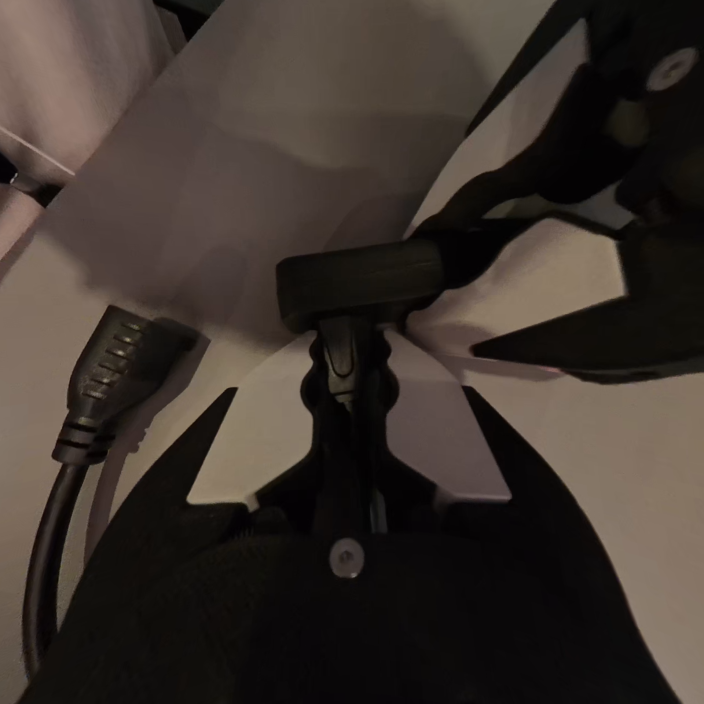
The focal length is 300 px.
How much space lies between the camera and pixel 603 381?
0.258 ft

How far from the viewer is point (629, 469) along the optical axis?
0.137 metres

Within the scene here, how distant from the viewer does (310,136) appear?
0.556ft

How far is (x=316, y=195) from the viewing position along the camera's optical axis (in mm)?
163

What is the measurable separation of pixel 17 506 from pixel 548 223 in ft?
0.757

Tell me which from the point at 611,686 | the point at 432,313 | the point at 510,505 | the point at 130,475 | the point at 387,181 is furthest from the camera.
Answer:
the point at 387,181

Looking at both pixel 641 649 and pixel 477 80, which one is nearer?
pixel 641 649

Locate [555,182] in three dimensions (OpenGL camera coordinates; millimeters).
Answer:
(61, 51, -89)

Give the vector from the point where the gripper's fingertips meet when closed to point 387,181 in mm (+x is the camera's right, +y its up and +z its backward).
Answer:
(20, 89, -19)

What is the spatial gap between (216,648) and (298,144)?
20.5cm

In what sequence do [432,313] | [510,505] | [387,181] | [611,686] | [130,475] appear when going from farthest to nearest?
[387,181], [130,475], [432,313], [510,505], [611,686]

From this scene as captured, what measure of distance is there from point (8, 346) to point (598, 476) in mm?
290

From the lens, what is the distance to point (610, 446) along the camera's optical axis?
0.139m

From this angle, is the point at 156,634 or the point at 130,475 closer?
the point at 156,634

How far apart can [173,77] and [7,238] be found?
12.9cm

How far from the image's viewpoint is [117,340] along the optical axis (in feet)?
0.386

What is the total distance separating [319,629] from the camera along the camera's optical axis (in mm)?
43

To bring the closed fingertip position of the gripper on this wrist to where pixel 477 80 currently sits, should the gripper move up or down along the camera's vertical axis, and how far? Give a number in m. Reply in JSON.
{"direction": "up", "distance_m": 0.156}

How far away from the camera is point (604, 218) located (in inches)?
6.26

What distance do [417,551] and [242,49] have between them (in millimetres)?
266

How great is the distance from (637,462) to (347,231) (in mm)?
180

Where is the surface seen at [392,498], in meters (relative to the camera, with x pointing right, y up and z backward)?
(0.010, -0.038, -0.076)

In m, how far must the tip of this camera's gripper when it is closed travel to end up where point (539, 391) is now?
0.096

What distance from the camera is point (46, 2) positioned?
4.85 inches

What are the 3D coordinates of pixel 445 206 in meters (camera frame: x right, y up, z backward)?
(0.035, 0.054, -0.110)

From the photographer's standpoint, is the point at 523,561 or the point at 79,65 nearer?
the point at 523,561

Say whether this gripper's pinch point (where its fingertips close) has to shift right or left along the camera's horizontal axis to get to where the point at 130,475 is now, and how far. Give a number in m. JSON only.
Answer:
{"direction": "left", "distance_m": 0.101}
